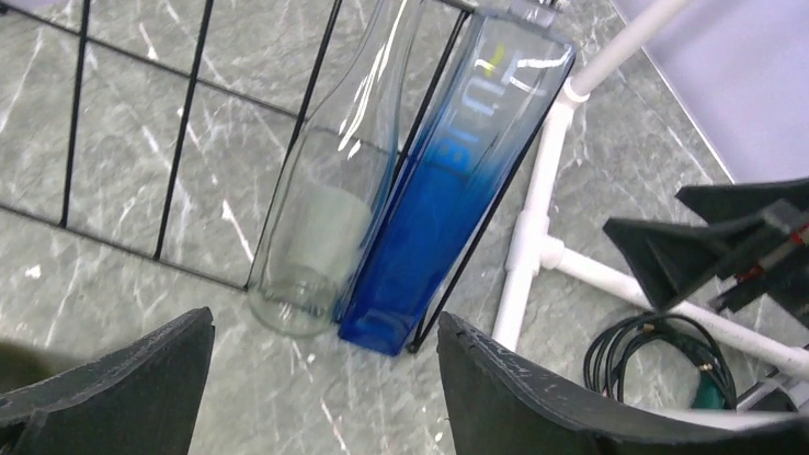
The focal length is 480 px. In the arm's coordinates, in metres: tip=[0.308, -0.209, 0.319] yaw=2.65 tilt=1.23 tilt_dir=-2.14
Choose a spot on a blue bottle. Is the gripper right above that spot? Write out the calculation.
Blue bottle: pixel (514, 60)
Spot straight below the gripper: (268, 391)
Error right in the image ≈ 0.122 m
Error up in the image ≈ 0.177 m
Image right, in the arm's axes = (cos(yaw), sin(yaw)) = (cos(2.65), sin(2.65)) = (-0.882, 0.472)
Image up, in the arm's axes = (-sin(yaw), cos(yaw)) = (-0.472, -0.882)
Move = error right * image right + error up * image up = 0.122 * (-0.882, 0.472) + 0.177 * (-0.472, -0.882) = (-0.191, -0.099) m
Target = tip + move = (0.308, -0.209) + (-0.191, -0.099) = (0.117, -0.308) m
Distance to move = sqrt((-0.191)^2 + (-0.099)^2) = 0.215 m
Lined up (within 0.02 m)? 0.215 >= 0.02, so no
